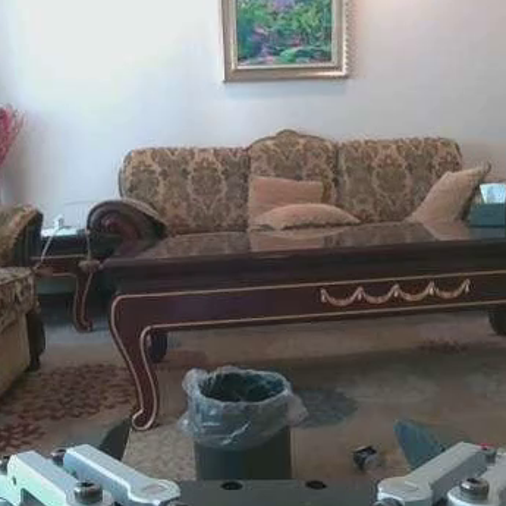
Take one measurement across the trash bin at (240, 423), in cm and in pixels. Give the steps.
Real size ≈ 24.2 cm
Opposite edges: (181, 423), (295, 423)
Size in pixels = 295 - 181 = 114 px
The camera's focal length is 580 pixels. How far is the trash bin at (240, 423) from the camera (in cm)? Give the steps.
Distance from the camera = focal length · real size / size in pixels = 580 · 24.2 / 114 = 123.1 cm
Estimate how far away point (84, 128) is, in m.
3.60
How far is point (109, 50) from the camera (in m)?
3.54
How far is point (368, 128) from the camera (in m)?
3.73
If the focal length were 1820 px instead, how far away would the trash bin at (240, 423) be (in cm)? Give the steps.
Distance from the camera = focal length · real size / size in pixels = 1820 · 24.2 / 114 = 386.4 cm
